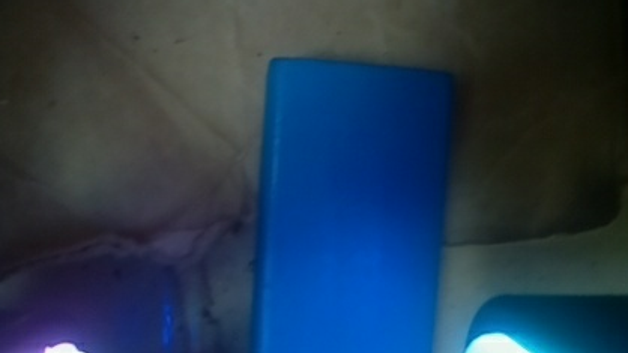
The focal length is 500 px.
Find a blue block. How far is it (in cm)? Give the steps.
Pixel: (356, 132)
Edge pixels: (259, 247), (439, 259)
Span in the image = √((439 − 259)² + (259 − 247)²) = 180 px
Real span ≈ 2.8 cm
Distance from the camera = focal length × real span ÷ span in the image = 500 × 2.8 ÷ 180 = 7.8 cm
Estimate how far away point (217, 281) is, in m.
0.095
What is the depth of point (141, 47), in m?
0.095
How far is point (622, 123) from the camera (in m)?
0.088
